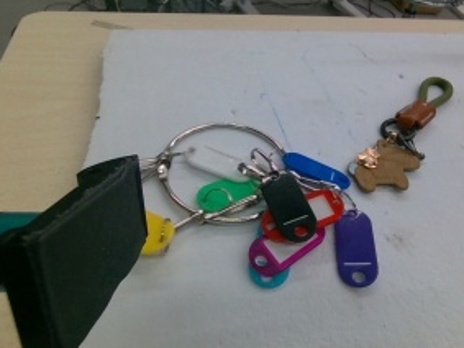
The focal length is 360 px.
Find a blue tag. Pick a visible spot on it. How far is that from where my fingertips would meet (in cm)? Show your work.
Where the fingertips would meet: at (309, 174), depth ≈ 11.4 cm
Blue tag: at (354, 242), depth ≈ 20.0 cm
Ahead = object depth − fingertip depth = 20.0 − 11.4 = 8.6 cm
Right of the fingertips ≈ 3.3 cm
Down from the fingertips ≈ 4.4 cm
Distance = √(ahead² + right² + down²) = √(8.6² + 3.3² + 4.4²) = 10.2 cm
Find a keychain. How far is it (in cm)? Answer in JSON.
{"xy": [381, 163], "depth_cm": 25.2}
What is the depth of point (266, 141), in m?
0.259
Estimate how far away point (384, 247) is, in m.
0.209
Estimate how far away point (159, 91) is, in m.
0.283
